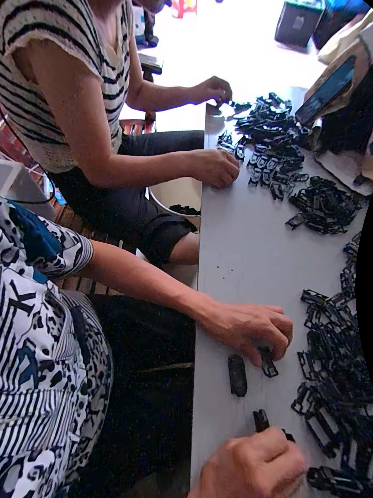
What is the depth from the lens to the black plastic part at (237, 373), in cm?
29.7
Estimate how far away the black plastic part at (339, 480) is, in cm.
24.9
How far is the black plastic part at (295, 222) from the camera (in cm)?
44.4
